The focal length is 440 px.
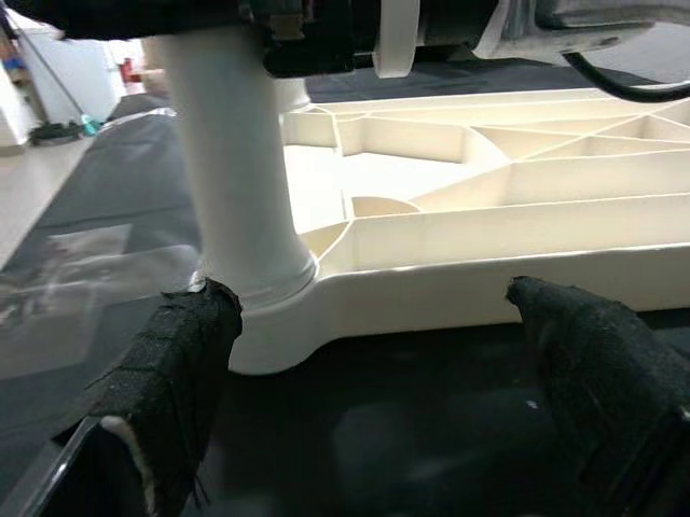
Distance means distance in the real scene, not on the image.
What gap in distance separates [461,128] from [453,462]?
0.860ft

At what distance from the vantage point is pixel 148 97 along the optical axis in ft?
2.42

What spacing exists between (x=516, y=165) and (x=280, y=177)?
0.14m

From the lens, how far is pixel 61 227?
1.059 feet

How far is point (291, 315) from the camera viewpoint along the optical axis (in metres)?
0.16

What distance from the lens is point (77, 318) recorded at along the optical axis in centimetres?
22.9

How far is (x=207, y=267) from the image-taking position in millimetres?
160

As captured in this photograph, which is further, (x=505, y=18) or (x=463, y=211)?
(x=463, y=211)

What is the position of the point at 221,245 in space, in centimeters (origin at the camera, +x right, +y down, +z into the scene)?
(-4.5, -0.6, 15.7)

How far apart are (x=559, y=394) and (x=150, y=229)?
0.30m

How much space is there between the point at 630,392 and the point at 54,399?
0.21m

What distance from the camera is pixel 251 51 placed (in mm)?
130

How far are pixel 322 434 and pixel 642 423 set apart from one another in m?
0.12

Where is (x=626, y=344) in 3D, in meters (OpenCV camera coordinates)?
(0.044, 0.013, 0.068)

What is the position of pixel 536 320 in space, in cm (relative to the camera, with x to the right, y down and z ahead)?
(4.0, 1.3, 9.2)

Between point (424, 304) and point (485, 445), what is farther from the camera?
point (424, 304)

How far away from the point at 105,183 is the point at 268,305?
0.32m

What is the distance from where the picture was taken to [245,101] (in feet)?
0.45

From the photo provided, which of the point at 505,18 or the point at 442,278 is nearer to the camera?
the point at 505,18

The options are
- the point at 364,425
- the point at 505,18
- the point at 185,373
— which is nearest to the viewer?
the point at 185,373

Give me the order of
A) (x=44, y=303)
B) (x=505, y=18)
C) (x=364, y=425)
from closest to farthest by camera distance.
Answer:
(x=505, y=18)
(x=364, y=425)
(x=44, y=303)

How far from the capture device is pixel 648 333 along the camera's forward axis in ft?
0.23

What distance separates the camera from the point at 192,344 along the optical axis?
0.07m
